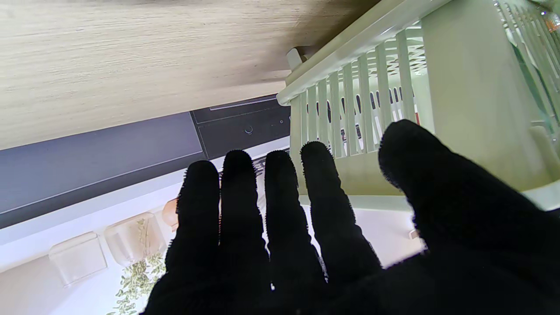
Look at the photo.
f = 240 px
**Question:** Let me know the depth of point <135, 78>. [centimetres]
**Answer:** 27 cm

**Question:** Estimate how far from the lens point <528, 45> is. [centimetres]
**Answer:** 16 cm

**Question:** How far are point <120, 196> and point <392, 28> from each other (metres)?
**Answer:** 0.48 m

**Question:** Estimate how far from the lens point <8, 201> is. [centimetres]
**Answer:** 39 cm

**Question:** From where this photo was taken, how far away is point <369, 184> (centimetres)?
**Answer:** 20 cm

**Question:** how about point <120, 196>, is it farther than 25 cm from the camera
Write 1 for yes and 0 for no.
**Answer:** 1

